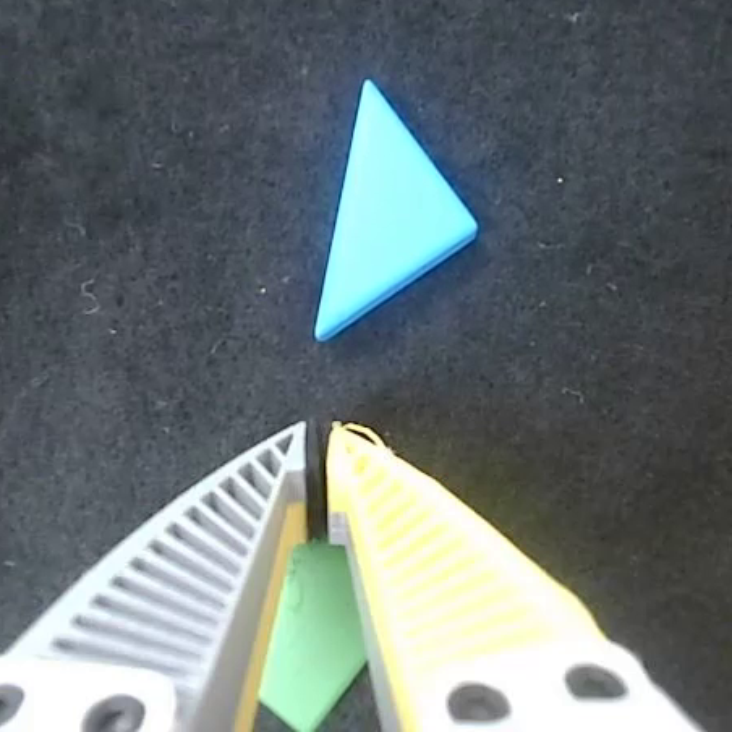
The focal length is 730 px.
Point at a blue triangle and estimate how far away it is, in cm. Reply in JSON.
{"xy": [391, 216], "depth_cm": 12.6}
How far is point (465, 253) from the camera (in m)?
0.133
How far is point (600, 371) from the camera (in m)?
0.130
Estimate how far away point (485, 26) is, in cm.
13.6
